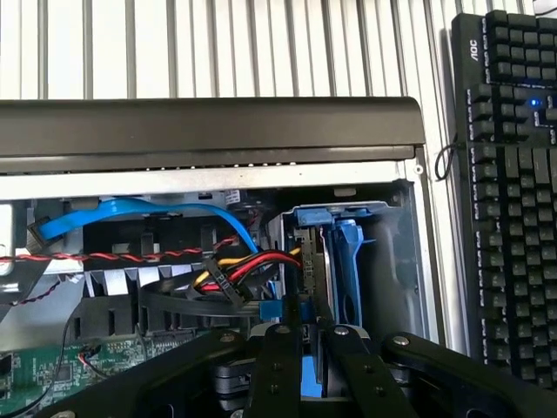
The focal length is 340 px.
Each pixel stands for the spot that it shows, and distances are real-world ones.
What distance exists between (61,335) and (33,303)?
1.45 inches

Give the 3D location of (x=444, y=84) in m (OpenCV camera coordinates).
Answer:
(0.187, -0.145, 0.383)

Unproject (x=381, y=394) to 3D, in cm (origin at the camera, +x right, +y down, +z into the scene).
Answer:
(2.3, 4.1, 7.5)

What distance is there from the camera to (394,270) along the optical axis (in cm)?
21.2

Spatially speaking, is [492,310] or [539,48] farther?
[539,48]

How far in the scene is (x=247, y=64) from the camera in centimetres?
35.5

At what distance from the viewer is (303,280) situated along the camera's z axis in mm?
176

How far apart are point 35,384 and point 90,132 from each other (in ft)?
0.79

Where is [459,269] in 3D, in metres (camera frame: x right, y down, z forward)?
(0.194, 0.061, 0.364)

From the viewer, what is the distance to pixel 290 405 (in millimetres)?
70

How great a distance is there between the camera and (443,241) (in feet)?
1.19

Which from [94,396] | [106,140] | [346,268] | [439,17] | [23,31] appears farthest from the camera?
[439,17]

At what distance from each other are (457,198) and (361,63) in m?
0.18

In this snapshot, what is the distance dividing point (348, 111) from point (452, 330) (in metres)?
0.29

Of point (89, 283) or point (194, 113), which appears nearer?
point (194, 113)

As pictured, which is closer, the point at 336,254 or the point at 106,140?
the point at 106,140

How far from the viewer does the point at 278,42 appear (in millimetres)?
363

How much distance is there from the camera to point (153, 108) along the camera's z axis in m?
0.16

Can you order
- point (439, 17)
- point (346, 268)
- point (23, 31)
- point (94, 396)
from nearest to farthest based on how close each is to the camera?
point (94, 396)
point (346, 268)
point (23, 31)
point (439, 17)

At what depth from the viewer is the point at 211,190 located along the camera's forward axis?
0.526 ft

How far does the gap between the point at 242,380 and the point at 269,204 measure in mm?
109

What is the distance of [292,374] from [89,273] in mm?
179

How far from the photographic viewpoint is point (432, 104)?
1.243 feet
